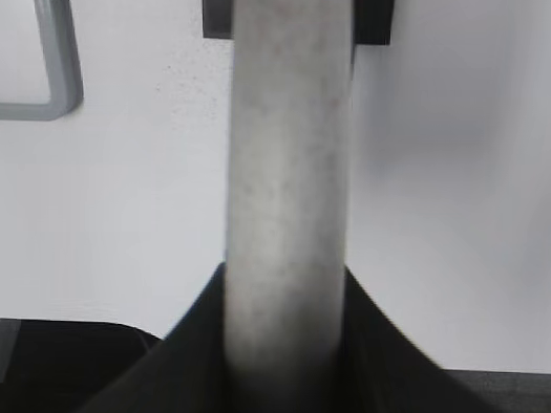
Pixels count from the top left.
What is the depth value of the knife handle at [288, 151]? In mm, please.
Approximately 78mm
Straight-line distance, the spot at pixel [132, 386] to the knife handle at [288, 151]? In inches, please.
Approximately 1.6in
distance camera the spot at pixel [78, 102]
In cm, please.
Approximately 24.0cm
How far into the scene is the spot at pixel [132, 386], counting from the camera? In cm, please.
Approximately 7.3cm
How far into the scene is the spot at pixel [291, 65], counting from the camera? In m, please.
Approximately 0.077m
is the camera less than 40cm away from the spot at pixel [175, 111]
Yes
